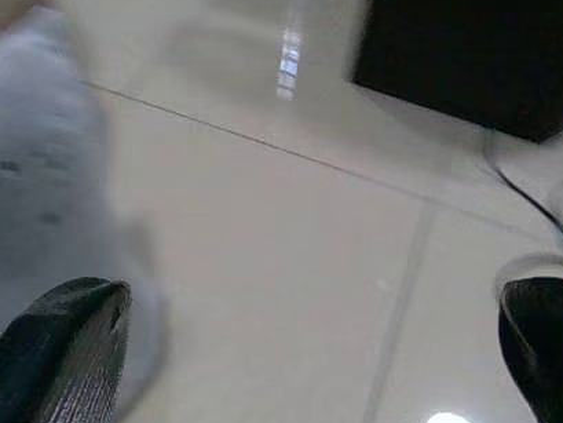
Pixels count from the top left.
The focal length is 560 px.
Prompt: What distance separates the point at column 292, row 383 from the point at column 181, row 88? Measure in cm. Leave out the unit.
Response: 55

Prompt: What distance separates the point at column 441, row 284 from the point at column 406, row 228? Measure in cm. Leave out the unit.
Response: 10

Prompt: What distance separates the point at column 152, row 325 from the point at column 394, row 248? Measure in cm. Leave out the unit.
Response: 35

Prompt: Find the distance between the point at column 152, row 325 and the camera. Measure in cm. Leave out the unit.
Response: 66

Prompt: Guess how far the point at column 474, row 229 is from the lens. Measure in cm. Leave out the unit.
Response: 83

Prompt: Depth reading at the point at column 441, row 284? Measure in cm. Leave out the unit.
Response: 76

